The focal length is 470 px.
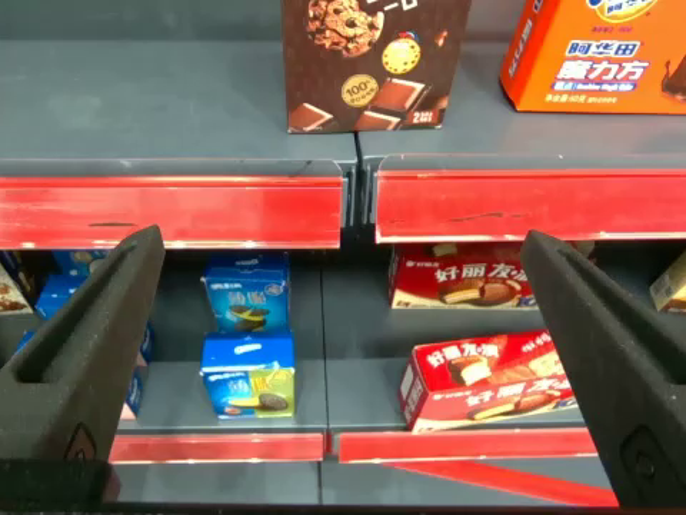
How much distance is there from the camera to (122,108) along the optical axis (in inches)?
10.77

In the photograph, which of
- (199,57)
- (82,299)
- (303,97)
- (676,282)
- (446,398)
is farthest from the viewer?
(676,282)

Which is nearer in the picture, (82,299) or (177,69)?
(82,299)

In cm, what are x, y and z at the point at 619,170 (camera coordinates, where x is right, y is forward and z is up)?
(14.8, 26.1, 4.7)

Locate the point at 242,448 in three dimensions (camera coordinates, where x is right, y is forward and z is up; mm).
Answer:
(-120, 548, -227)

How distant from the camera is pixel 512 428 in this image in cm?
56.7

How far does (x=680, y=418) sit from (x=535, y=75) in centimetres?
24.0

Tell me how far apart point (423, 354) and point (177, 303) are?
13.18 inches

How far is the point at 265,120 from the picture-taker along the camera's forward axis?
27.2 cm

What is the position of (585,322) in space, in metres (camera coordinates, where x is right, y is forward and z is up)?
(0.049, 0.098, -0.013)

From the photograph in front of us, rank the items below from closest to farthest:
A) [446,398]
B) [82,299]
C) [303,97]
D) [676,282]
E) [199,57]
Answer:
[82,299] < [303,97] < [199,57] < [446,398] < [676,282]

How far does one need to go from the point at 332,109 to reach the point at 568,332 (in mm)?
188

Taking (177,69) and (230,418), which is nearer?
(177,69)

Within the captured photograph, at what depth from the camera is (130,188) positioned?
0.241 meters

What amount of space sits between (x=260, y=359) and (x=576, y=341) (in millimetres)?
403

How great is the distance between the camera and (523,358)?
511mm

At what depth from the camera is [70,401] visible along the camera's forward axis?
70 millimetres

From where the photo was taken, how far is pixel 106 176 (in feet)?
0.798

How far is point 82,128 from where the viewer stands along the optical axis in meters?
0.258

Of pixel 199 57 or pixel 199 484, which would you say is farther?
pixel 199 484

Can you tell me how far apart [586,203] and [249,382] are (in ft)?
1.173

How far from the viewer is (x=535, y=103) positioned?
283 millimetres

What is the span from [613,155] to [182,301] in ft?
1.744
